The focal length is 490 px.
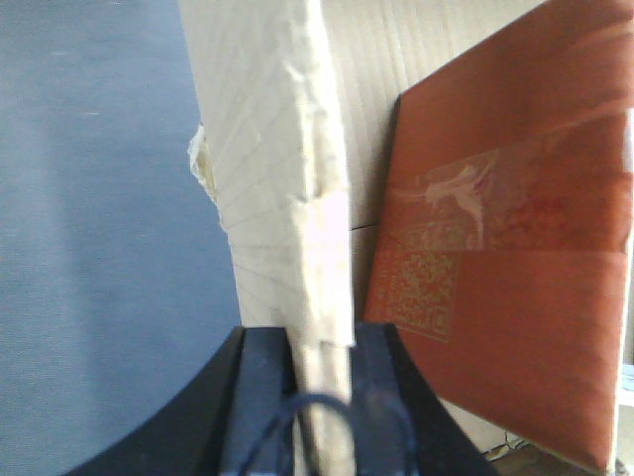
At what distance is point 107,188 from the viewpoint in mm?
547

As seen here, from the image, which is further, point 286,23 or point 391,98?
point 391,98

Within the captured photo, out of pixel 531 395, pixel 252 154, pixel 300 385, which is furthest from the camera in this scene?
pixel 531 395

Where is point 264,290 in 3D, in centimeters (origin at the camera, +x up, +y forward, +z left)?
(-1.9, 12.3, 1.0)

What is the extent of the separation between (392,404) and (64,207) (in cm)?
52.1

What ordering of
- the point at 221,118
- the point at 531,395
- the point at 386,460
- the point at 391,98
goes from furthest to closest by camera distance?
the point at 391,98
the point at 531,395
the point at 221,118
the point at 386,460

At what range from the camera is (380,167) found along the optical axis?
28.8 centimetres

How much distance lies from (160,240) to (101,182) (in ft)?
0.314

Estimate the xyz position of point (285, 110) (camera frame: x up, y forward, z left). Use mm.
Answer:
(20, 92, 4)

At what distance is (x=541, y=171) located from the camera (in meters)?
0.197

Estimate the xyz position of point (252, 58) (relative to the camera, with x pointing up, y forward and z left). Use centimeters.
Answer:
(3.5, 10.8, 1.2)

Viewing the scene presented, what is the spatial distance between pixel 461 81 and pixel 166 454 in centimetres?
23.4

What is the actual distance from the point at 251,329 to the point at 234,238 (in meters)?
0.076

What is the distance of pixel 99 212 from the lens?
20.91 inches

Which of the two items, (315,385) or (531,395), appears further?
(531,395)

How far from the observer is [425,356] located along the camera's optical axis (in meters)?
0.241

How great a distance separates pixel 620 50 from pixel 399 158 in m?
0.116

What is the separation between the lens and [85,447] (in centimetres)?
44.1

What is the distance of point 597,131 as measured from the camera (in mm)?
174

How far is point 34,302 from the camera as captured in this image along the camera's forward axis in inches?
18.33

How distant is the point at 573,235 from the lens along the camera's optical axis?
6.94 inches

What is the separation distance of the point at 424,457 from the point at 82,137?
585 mm
